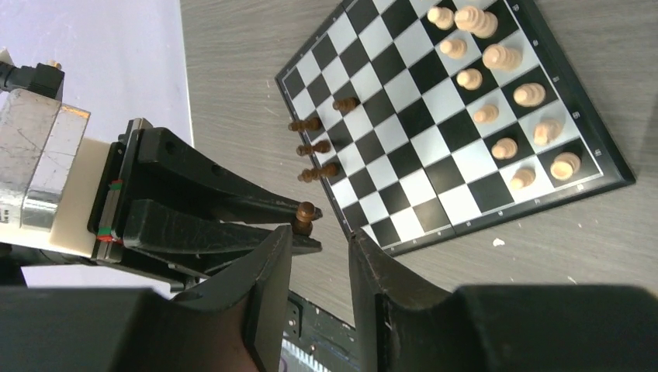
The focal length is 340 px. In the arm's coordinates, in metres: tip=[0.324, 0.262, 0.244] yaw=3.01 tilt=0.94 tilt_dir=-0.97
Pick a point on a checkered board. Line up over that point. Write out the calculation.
Checkered board: at (419, 189)
Spot straight below the gripper: (480, 170)
Gap right in the picture ≈ -0.059 m
Gap up in the picture ≈ -0.027 m
Picture right, in the arm's axes = (cos(yaw), sin(yaw)) = (cos(3.01), sin(3.01)) = (-0.991, 0.131)
Picture up, in the arm's axes = (-sin(yaw), cos(yaw)) = (-0.131, -0.991)
Move = gap right * picture right + gap up * picture up = -0.059 * (-0.991, 0.131) + (-0.027) * (-0.131, -0.991) = (0.062, 0.019) m
Target = tip + move = (0.324, 0.262) + (0.062, 0.019) = (0.386, 0.281) m
Length of the move = sqrt(0.062^2 + 0.019^2) = 0.065 m
Lined up already (within 0.02 m)? 0.065 >= 0.02, so no
